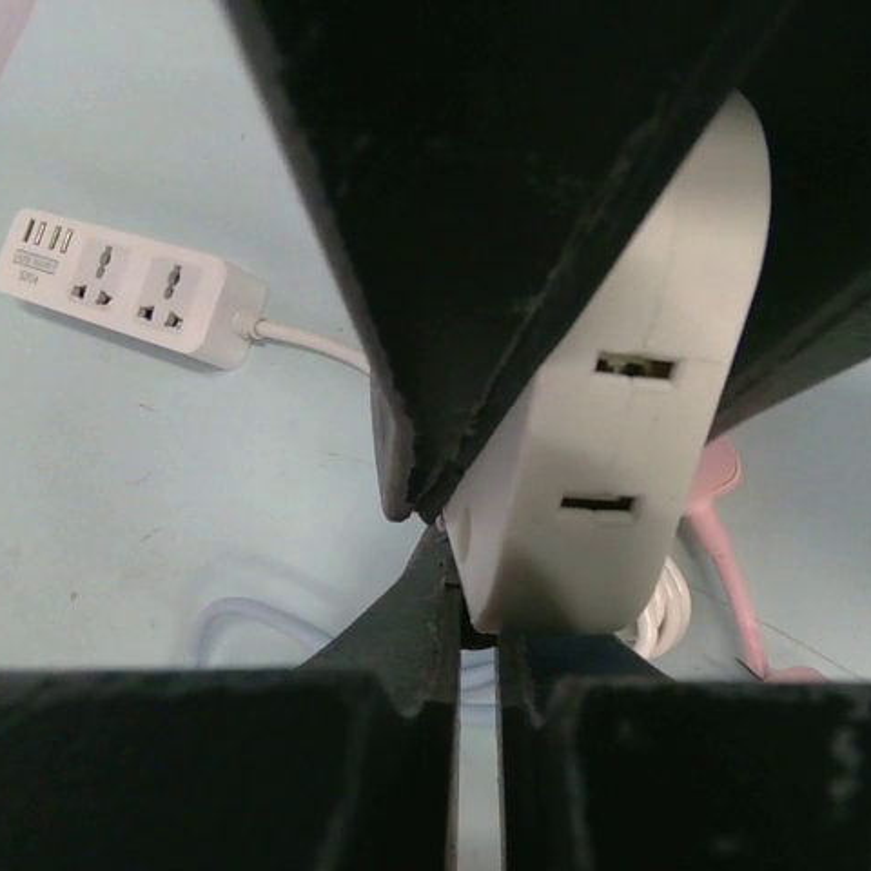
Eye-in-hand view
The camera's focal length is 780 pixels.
With pixel x increasing to the right, is the image centre's x minus the white power strip at column 127, row 283's x-coordinate positive or negative?

positive

If the plug at column 608, row 456 tows the white power strip at column 127, row 283 behind it, which way is the pair heading in the image, left or right?

right

In a depth map coloured red for near and blue for far, would the plug at column 608, row 456 be redder than the white power strip at column 127, row 283?

yes

Suppose the image is cut in two down the middle and only the right piece is saved. Is the plug at column 608, row 456 in the saved piece?

yes

Reading the image line by line, starting at the top like a page of text, which of the white power strip at column 127, row 283 or the plug at column 608, row 456 comes later?

the plug

